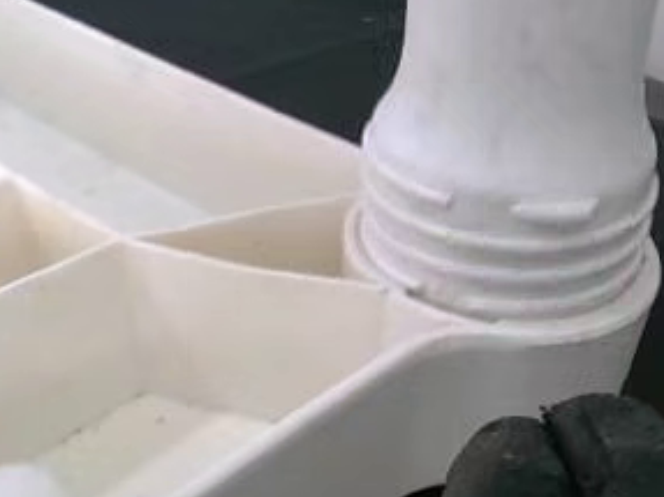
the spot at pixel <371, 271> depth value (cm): 18
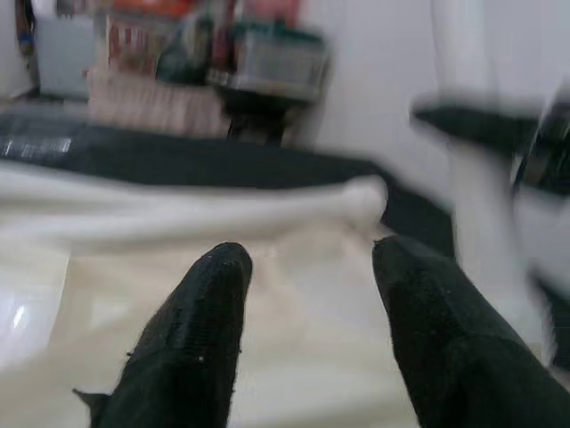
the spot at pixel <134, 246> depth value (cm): 33
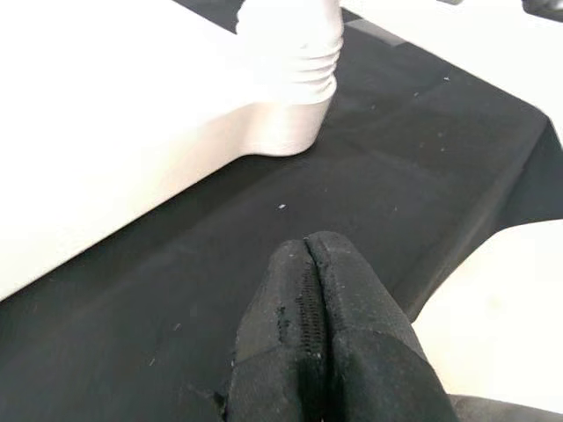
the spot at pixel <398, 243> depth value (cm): 24
